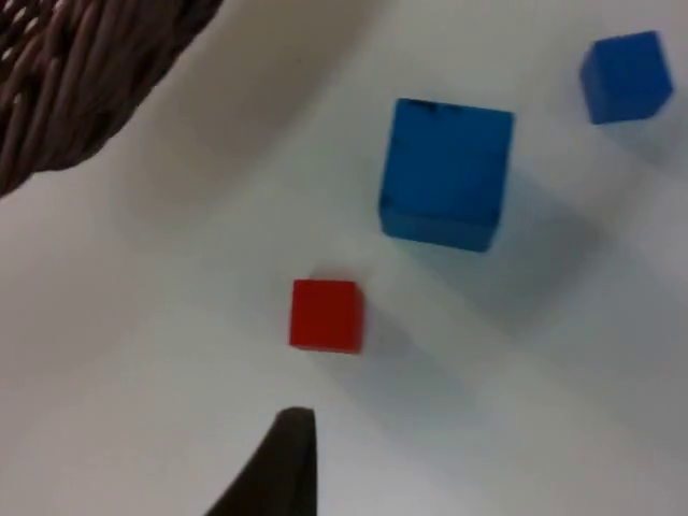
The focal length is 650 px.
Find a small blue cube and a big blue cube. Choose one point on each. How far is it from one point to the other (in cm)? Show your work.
Small blue cube: at (627, 76), depth ≈ 29.3 cm
Big blue cube: at (446, 172), depth ≈ 27.1 cm
Gap across the image ≈ 9.5 cm
Depth gap = 29.3 − 27.1 = 2.2 cm
Straight-line distance = √(gap across the image² + depth gap²) = √(9.5² + 2.2²) = 9.8 cm
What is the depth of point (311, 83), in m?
0.339
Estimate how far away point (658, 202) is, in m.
0.308
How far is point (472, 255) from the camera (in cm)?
31.2
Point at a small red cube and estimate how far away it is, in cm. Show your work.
Position in the image: (326, 314)
Edges: (325, 351), (329, 280)
Size in the image = √((329 − 325)² + (351 − 280)²) = 71 px
True size ≈ 3.1 cm
Distance from the camera = focal length × true size / size in the image = 650 × 3.1 / 71 = 28.4 cm
